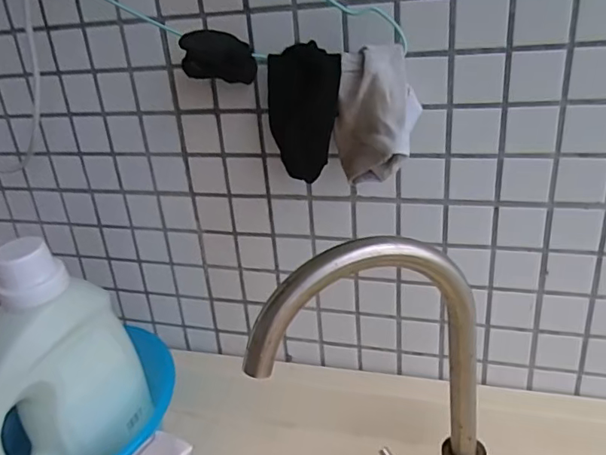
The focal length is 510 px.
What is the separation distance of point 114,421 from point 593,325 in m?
0.531

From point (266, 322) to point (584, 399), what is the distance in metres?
0.426

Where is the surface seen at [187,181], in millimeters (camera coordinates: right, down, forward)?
(-140, -56, 620)

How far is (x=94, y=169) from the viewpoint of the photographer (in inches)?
25.73

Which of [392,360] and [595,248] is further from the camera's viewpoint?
[392,360]

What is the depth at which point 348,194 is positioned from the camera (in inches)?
22.39

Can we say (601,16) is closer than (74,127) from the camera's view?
Yes

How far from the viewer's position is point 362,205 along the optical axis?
571 millimetres

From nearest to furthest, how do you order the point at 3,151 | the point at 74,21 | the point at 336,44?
the point at 336,44
the point at 74,21
the point at 3,151

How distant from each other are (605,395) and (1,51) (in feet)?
2.666

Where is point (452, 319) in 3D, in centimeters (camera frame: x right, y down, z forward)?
(12.4, 7.6, 42.5)

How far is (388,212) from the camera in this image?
1.847 feet

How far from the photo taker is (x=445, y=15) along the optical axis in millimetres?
470

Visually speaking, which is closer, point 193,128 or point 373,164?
point 373,164

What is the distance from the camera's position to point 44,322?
1.567 feet

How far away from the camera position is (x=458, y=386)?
45.5 centimetres

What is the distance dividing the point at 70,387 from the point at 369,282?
34.0 cm

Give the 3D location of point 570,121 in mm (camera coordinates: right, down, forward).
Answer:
(249, -98, 477)

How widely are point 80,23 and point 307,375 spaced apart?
50.6 centimetres

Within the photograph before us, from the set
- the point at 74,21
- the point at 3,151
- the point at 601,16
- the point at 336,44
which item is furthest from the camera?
the point at 3,151

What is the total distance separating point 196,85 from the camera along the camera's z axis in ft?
1.858

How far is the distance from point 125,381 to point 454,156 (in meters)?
0.433

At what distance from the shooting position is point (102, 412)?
1.807 ft
